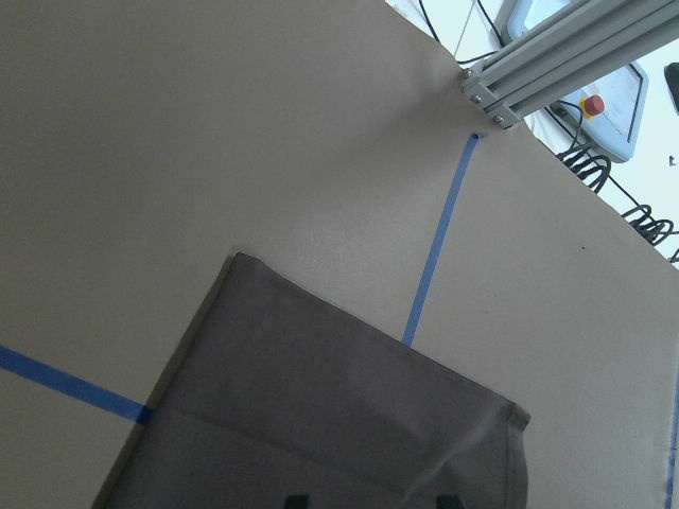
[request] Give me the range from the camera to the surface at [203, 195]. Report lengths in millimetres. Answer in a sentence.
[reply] The surface at [203, 195] is at a depth of 331 mm.
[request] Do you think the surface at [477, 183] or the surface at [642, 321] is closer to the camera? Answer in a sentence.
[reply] In the depth comparison of the surface at [477, 183] and the surface at [642, 321], the closer one is the surface at [477, 183].
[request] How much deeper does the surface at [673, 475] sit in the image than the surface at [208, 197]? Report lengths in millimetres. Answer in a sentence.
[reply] The additional distance from the camera to the surface at [673, 475], beyond the surface at [208, 197], is 216 mm.
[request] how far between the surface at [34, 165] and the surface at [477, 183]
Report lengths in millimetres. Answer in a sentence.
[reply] A string stretched from the surface at [34, 165] to the surface at [477, 183] would measure 363 mm.
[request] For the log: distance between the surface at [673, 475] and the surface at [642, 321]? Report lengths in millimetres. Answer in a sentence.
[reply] A string stretched from the surface at [673, 475] to the surface at [642, 321] would measure 173 mm.
